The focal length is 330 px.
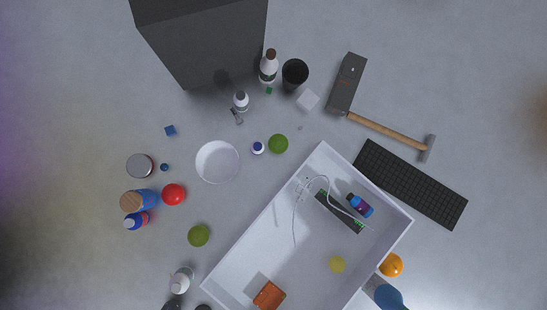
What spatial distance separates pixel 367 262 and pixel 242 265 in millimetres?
428

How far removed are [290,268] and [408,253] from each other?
0.431 meters

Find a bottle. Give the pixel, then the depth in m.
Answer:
(241,101), 1.058 m

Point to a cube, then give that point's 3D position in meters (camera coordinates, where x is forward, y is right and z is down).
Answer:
(307, 101), at (1.145, 0.117, -0.186)

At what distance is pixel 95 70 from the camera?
1.158 m

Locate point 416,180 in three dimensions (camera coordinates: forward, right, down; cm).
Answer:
(119.8, 51.5, 9.2)

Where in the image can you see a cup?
[294, 73]

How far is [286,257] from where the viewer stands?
1.160 metres

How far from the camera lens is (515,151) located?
1251 millimetres

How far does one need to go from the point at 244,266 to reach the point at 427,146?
2.556 feet

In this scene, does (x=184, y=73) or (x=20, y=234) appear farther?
(x=20, y=234)

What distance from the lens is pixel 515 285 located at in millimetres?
1217

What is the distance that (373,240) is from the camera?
1187 mm

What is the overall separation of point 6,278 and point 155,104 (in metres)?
0.750

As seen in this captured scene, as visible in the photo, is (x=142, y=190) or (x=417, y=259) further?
(x=417, y=259)

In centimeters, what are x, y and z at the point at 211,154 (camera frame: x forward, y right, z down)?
(116.3, -21.8, -0.1)

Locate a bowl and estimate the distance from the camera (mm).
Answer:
(217, 162), 1163 mm

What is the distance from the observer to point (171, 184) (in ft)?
3.617

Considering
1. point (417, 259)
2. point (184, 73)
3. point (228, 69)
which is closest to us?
point (184, 73)

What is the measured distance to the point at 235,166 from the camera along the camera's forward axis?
114.6 centimetres

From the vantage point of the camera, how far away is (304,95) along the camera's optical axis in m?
1.145
